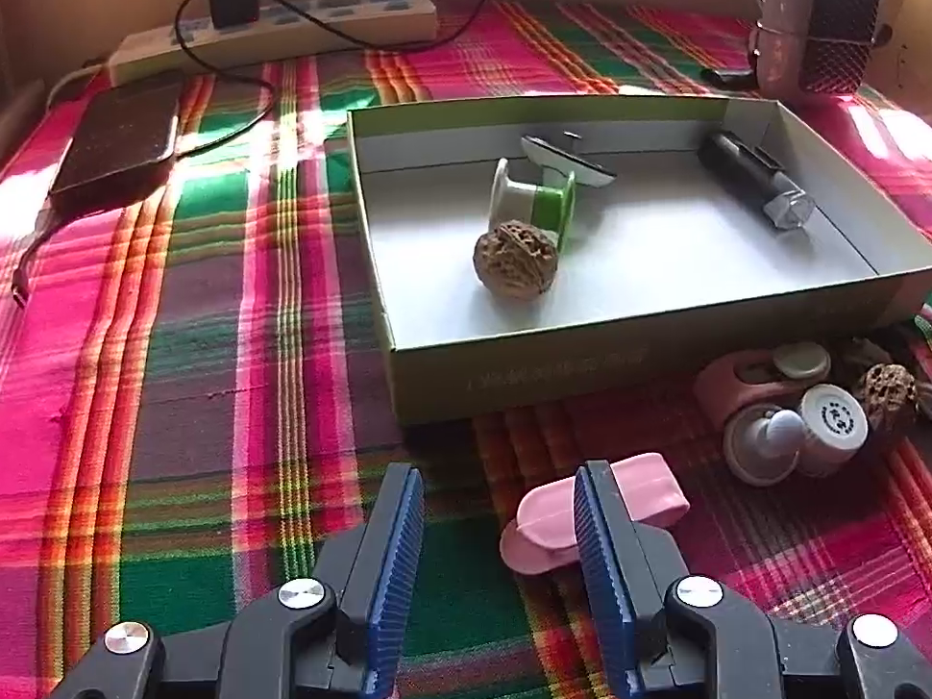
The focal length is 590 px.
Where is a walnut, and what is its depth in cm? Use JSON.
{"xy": [514, 259], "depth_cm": 20.3}
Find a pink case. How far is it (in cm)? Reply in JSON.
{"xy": [541, 536], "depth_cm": 13.4}
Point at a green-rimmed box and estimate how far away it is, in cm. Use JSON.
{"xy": [674, 276], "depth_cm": 23.6}
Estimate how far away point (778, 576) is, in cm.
15.0
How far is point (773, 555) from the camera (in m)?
0.154
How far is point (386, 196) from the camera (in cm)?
25.7
